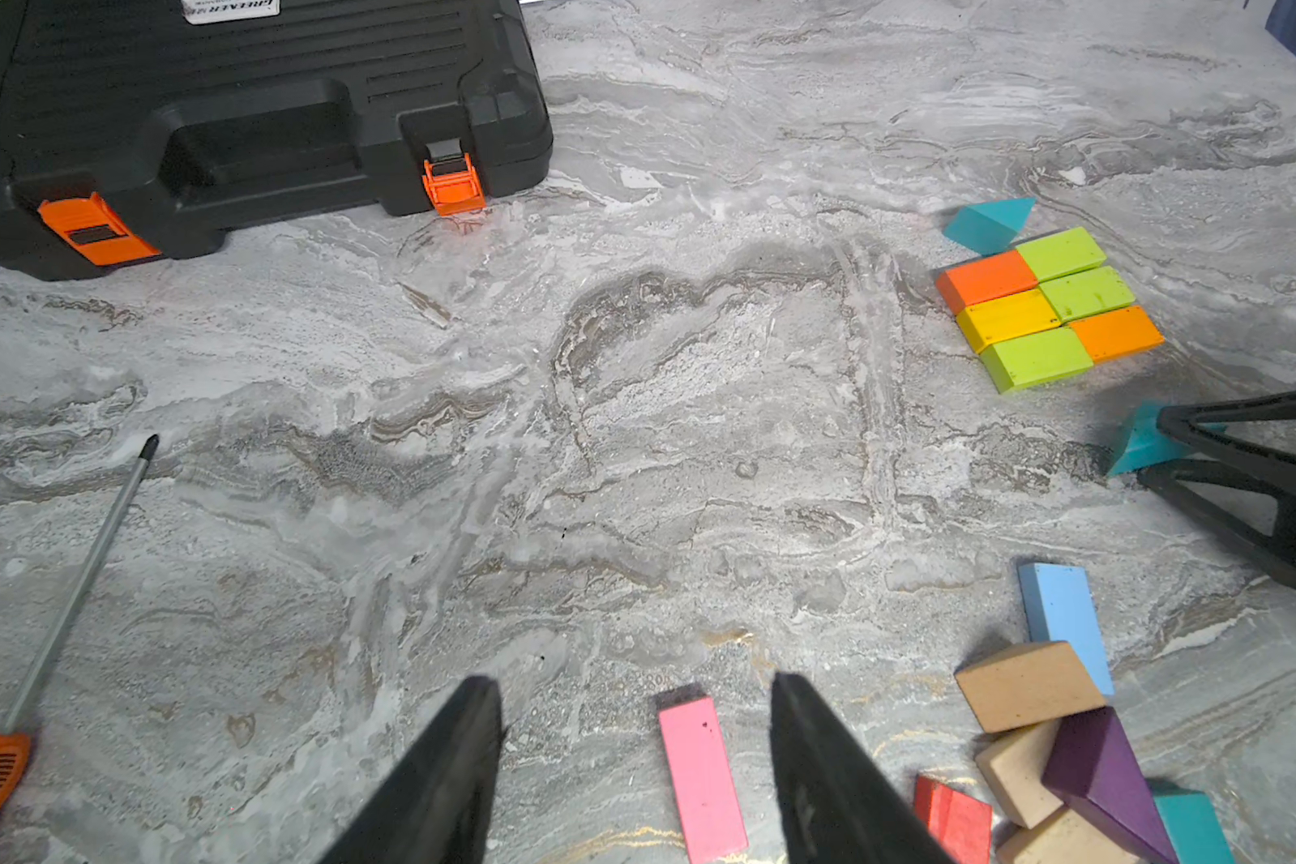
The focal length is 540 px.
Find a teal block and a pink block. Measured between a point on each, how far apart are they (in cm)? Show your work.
Teal block: pixel (1137, 450), depth ~ 33.0 cm
Pink block: pixel (701, 776), depth ~ 26.3 cm
Difference in the image plane ~ 30.8 cm
Depth difference = 33.0 - 26.3 = 6.7 cm
Straight-line distance = sqrt(difference in the image plane**2 + depth difference**2) = sqrt(30.8**2 + 6.7**2) = 31.5 cm
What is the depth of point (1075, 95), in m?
0.479
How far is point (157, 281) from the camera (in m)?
0.385
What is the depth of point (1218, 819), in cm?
25.7
